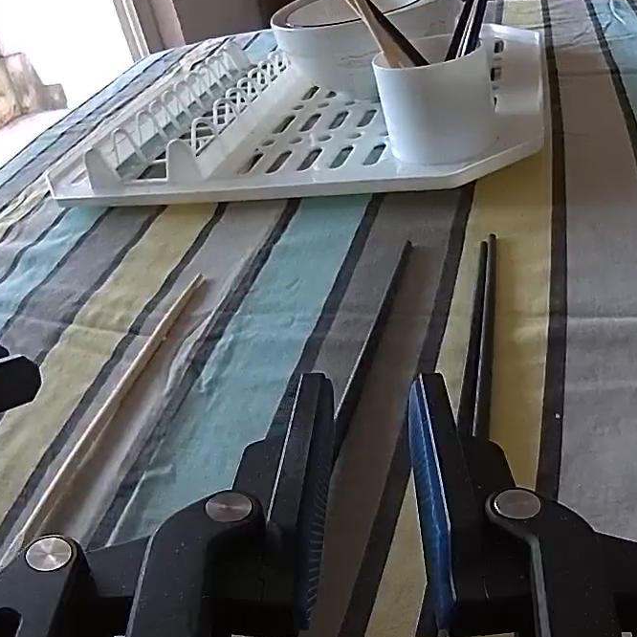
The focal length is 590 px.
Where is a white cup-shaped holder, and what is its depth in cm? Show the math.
Location: (436, 105)
Opposite edges: (383, 112), (492, 92)
Apparent size = sqrt((492 - 383)^2 + (112 - 92)^2) = 111 px
Actual size: about 6.4 cm
Distance = focal length * actual size / apparent size = 590 * 6.4 / 111 = 34.0 cm
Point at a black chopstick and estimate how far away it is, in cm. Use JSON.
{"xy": [473, 7], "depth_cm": 33.1}
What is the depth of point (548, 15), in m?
0.578
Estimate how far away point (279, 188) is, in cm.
34.3
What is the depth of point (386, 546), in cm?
17.1
